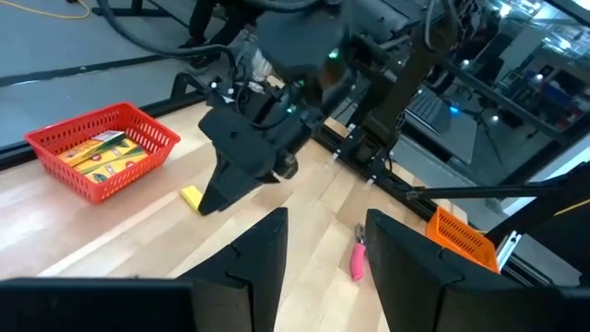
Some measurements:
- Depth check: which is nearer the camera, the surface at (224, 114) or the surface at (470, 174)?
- The surface at (224, 114).
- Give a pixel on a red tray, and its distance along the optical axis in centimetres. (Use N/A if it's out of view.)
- (138, 170), 42.3 cm
